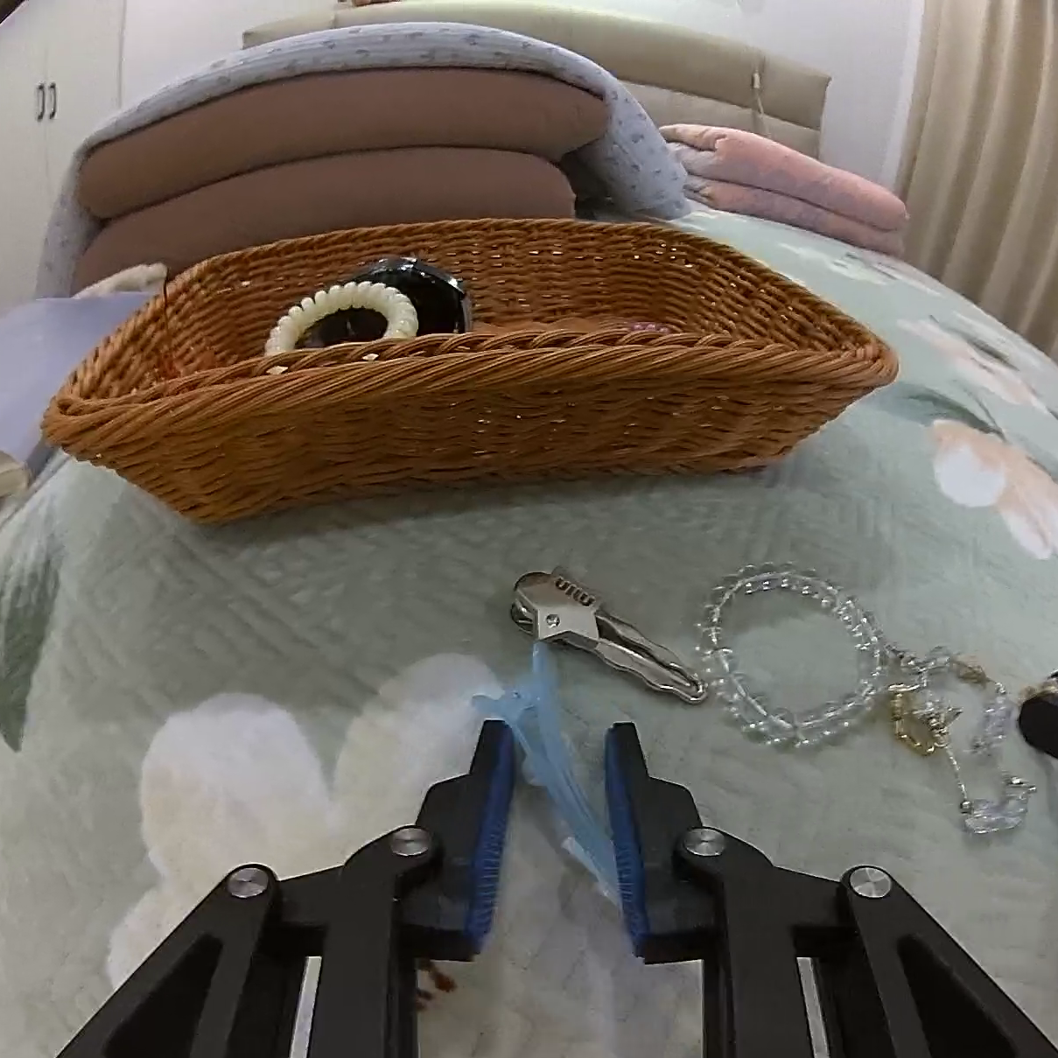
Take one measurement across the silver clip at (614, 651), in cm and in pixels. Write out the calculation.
True size ≈ 5.2 cm
Opposite edges: (516, 582), (685, 701)
Size in pixels = √((685 - 516)² + (701 - 582)²) = 207 px
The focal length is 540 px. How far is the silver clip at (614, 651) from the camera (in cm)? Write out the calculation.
Distance = focal length · true size / size in pixels = 540 · 5.2 / 207 = 13.6 cm
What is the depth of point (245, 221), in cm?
39.6
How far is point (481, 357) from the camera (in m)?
0.113
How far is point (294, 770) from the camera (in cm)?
10.9
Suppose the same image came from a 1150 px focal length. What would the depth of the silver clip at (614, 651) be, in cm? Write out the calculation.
Distance = focal length · true size / size in pixels = 1150 · 5.2 / 207 = 28.9 cm
